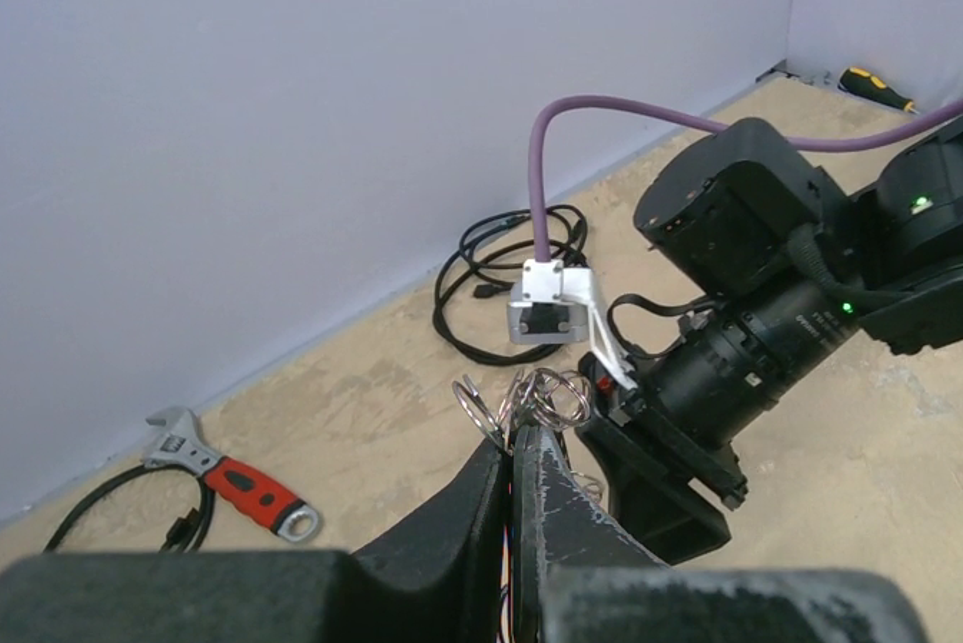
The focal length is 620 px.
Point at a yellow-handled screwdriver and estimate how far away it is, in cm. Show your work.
Position in the image: (877, 86)
Edge pixels: (840, 76), (912, 100)
Size in pixels = √((912 - 840)² + (100 - 76)²) = 76 px
True size ≈ 9.6 cm
Depth = focal length × true size / size in pixels = 620 × 9.6 / 76 = 78.3 cm
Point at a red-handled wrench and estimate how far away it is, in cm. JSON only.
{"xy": [246, 494], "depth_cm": 52.6}
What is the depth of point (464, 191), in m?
0.719
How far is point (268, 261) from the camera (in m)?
0.628
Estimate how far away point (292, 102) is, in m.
0.566
